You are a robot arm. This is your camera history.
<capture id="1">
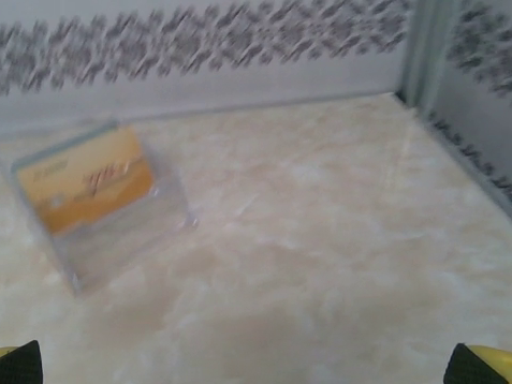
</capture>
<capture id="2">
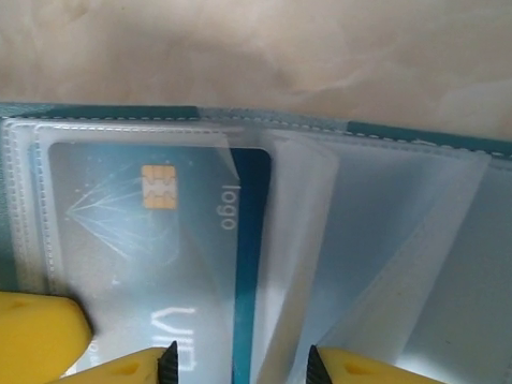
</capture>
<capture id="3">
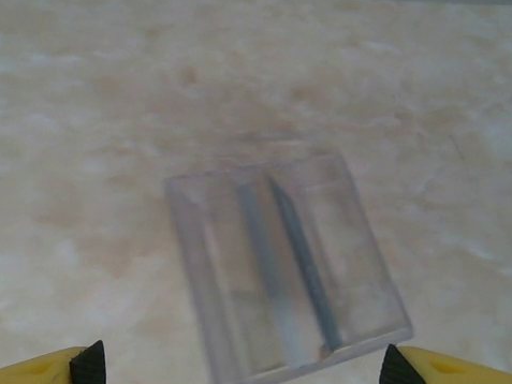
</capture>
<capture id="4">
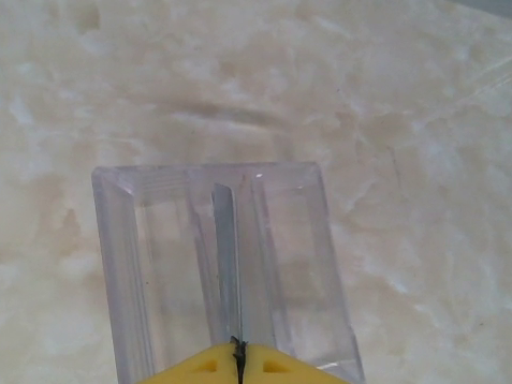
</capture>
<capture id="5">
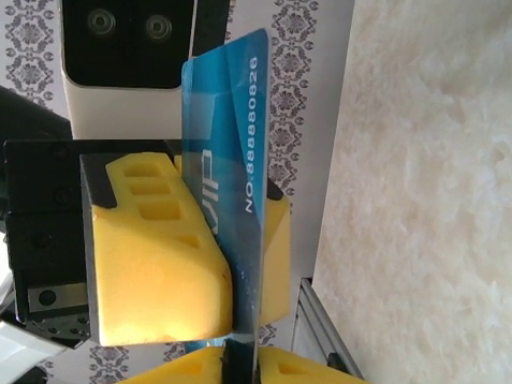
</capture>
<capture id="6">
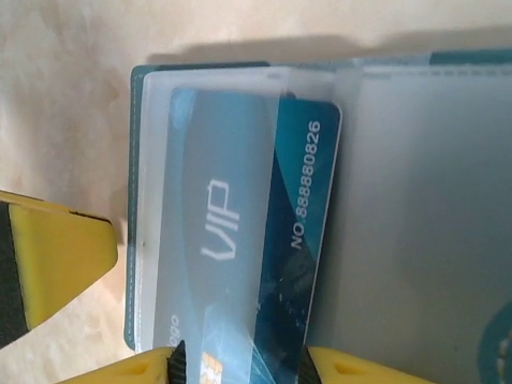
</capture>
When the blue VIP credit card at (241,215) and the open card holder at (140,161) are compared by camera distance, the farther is the open card holder.
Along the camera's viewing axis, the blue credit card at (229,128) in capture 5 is 8.2 centimeters out.
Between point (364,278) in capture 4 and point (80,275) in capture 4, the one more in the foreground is point (80,275) in capture 4.
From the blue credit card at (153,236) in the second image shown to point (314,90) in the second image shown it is 5.3 centimeters.
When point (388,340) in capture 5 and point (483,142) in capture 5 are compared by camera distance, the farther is point (388,340) in capture 5.
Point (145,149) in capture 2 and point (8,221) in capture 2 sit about 4.2 centimeters from each other.
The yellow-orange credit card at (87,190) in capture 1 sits 31.4 centimeters from the camera.
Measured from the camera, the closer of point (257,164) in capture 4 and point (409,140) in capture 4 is point (257,164) in capture 4.
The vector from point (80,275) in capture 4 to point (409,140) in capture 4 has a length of 21.4 centimeters.
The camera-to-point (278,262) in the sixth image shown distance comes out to 9.6 centimeters.
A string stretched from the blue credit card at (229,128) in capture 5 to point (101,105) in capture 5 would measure 8.7 centimeters.
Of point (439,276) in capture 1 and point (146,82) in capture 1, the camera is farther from point (146,82) in capture 1.
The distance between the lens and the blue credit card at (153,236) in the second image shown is 10.3 centimeters.
